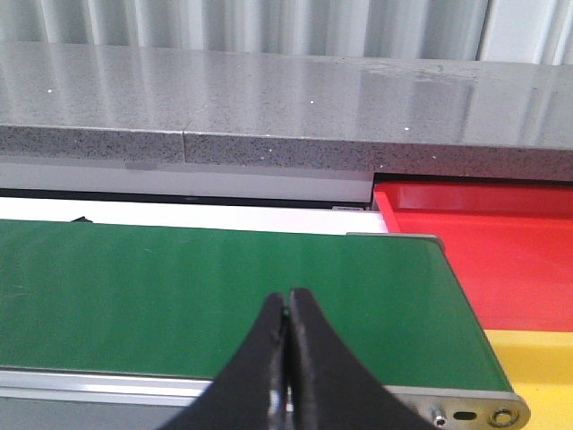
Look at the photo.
Q: Based on the wrist camera image, which vertical direction must the end effector shift to point directly at the yellow tray located at [535, 358]?
(A) up
(B) down
Answer:
B
What's the approach-axis offset to the yellow tray located at [535, 358] from the fingertips?
(A) 3 in
(B) 6 in
(C) 2 in
(D) 1 in
Answer:
B
Is the yellow tray located at [535, 358] positioned to the left or right of the gripper in this frame?
(A) left
(B) right
Answer:
B
